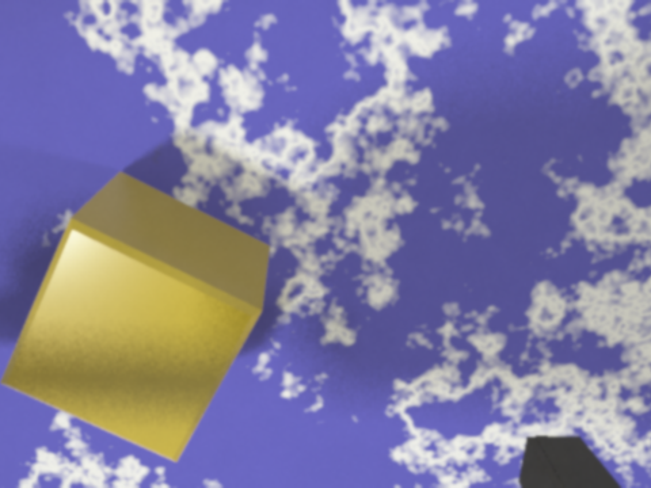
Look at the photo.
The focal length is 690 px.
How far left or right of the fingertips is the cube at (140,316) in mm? 8 left
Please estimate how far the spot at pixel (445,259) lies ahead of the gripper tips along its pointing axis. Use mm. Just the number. 32
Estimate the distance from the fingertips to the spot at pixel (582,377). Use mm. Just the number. 81
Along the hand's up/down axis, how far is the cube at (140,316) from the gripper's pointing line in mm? 24 up
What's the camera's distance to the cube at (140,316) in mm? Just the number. 105
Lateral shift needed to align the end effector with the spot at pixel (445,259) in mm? 46 right
